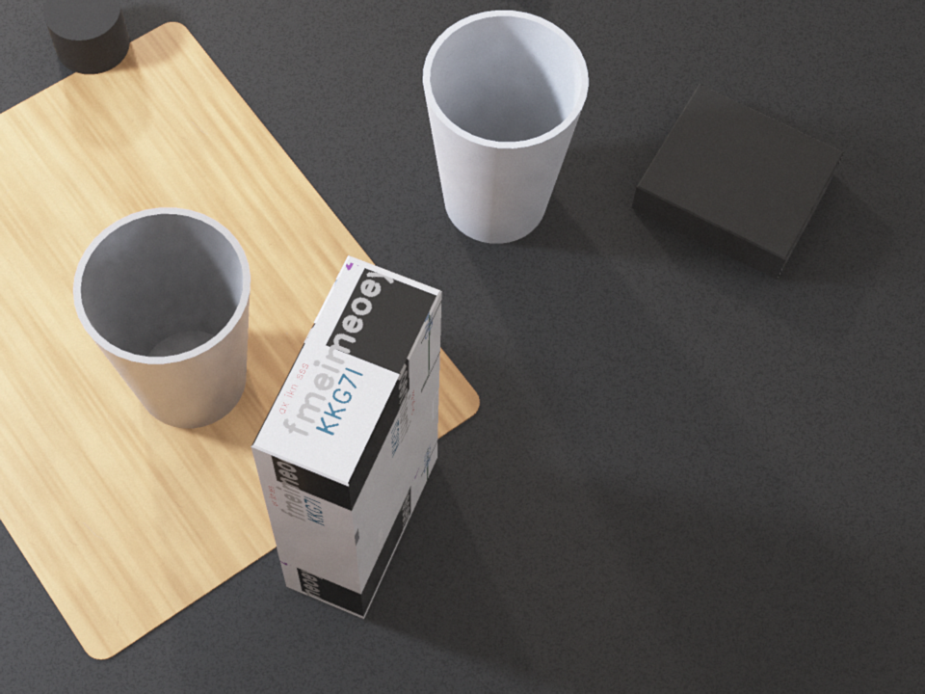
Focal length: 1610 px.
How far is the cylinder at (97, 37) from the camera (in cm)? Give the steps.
Real size ~ 3.9 cm
Endpoints: (51, 37), (128, 37)
Size in pixels = 128 - 51 = 77 px
Depth = focal length * real size / size in pixels = 1610 * 3.9 / 77 = 81.5 cm
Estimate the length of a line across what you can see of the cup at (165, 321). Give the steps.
Real size ~ 7.0 cm
Endpoints: (112, 363), (246, 260)
Size in pixels = sqrt((246 - 112)**2 + (363 - 260)**2) = 169 px
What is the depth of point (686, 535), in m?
0.74
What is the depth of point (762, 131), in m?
0.80
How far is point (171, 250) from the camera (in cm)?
71.2
